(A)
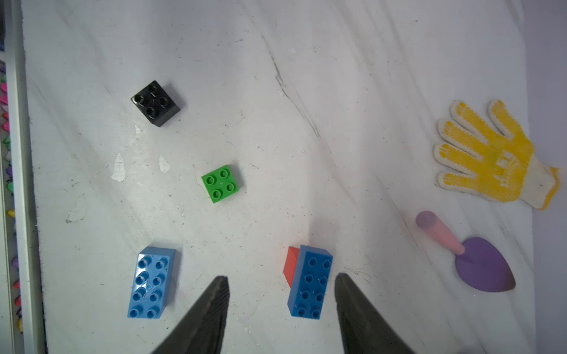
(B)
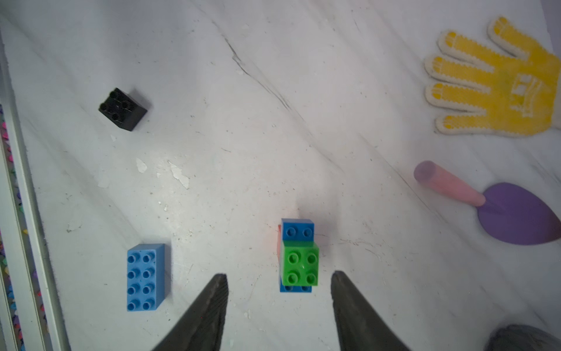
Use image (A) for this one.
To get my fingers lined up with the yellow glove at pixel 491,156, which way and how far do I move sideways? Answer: right 0.335 metres
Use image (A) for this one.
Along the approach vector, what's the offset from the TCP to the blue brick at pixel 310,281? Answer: ~0.074 metres
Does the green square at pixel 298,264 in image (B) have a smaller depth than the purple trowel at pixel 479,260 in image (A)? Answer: yes
